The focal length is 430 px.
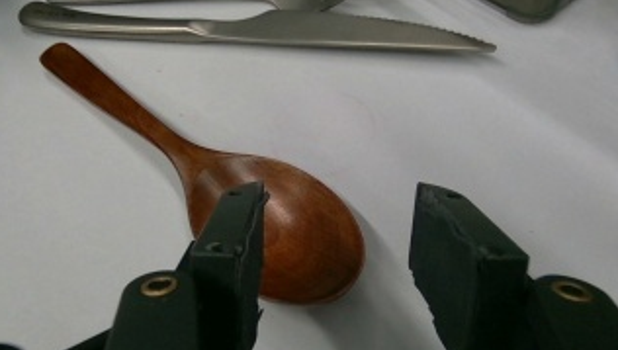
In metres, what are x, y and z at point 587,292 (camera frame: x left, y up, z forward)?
(-0.042, -0.018, 0.065)

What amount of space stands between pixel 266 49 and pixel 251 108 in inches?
1.29

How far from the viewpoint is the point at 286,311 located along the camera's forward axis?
0.387 feet

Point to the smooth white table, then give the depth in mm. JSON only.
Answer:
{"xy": [2, 243], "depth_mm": 154}

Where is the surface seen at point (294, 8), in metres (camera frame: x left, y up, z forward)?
(0.007, 0.075, 0.193)

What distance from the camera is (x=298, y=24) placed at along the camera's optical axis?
18.5cm

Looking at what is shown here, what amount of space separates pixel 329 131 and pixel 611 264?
0.312ft

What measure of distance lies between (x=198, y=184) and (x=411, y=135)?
76mm

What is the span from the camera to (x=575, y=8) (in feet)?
0.56

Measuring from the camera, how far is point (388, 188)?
14.2cm

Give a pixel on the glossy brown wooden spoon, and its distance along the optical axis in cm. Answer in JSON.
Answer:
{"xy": [274, 223], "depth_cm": 11.7}

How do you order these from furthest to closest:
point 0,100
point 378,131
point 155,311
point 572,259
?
point 0,100
point 378,131
point 572,259
point 155,311

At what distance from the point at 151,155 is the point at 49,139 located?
0.167 feet

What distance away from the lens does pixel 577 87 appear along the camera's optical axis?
0.500ft

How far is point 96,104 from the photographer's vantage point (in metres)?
0.18

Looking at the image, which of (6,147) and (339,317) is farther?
(6,147)

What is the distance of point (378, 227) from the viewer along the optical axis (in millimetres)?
134

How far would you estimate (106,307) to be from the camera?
135 millimetres

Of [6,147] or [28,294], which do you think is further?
[6,147]
